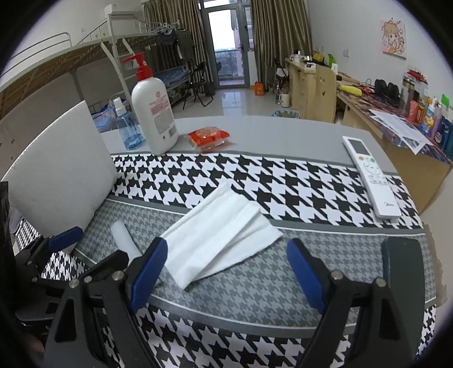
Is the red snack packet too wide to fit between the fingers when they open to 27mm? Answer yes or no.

yes

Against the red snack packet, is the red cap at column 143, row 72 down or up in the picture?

up

